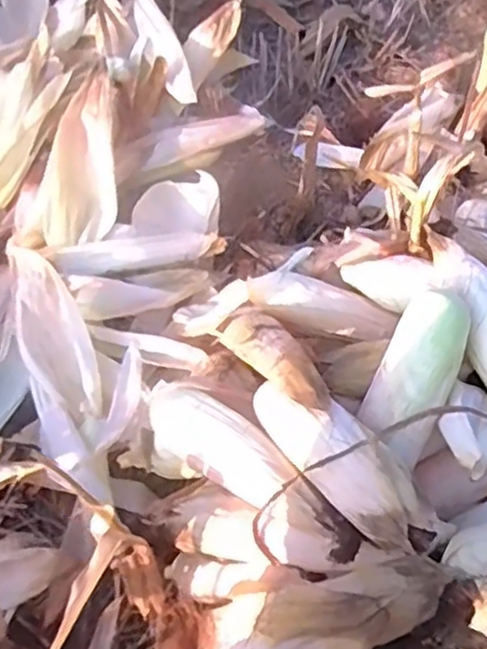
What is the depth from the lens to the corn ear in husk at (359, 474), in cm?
59.9
